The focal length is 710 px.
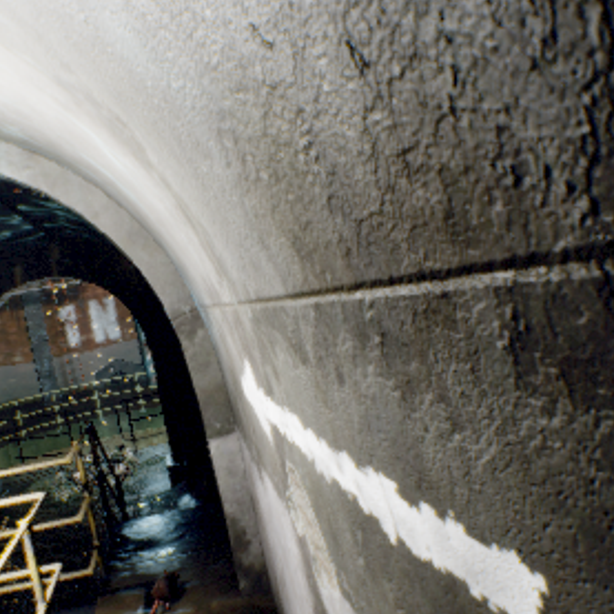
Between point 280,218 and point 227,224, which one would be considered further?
point 227,224

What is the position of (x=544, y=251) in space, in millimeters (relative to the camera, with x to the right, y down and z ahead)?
(209, -46, 690)

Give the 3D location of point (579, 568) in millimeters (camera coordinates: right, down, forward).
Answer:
(301, 298, 825)

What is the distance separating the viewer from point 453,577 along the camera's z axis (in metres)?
1.21

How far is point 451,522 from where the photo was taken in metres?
1.14

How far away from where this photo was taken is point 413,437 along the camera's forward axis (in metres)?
1.19

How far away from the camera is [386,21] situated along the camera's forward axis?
2.41 ft

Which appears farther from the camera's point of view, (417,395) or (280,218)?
(280,218)

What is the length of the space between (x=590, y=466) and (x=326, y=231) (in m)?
0.58

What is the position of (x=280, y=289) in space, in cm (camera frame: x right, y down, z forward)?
(-7, -3, 168)

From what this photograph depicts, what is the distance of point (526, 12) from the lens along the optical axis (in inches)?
22.5

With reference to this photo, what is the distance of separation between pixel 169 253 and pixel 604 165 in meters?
4.35

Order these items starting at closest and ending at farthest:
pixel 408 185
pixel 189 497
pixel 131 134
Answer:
pixel 408 185 → pixel 131 134 → pixel 189 497

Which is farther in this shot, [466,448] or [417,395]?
[417,395]

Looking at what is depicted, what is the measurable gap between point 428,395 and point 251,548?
4.58 metres

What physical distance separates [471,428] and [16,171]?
473 cm

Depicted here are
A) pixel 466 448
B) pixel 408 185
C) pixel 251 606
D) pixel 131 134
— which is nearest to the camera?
pixel 408 185

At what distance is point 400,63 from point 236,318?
2227 mm

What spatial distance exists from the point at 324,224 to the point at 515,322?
47 cm

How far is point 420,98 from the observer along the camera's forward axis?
75 centimetres

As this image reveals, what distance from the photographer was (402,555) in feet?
4.70

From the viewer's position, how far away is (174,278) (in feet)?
17.0

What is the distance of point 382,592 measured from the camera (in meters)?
1.65
